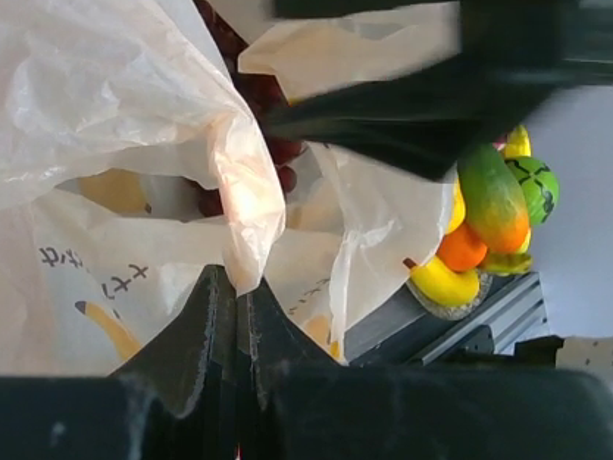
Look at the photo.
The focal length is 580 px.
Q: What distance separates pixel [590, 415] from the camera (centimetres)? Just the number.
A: 3.5
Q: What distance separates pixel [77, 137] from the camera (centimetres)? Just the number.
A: 15.1
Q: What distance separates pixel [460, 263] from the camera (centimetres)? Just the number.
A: 62.4
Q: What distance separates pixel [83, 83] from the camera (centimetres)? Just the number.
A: 14.6
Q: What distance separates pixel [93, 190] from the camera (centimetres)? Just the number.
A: 34.5
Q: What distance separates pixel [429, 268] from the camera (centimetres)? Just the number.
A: 59.3
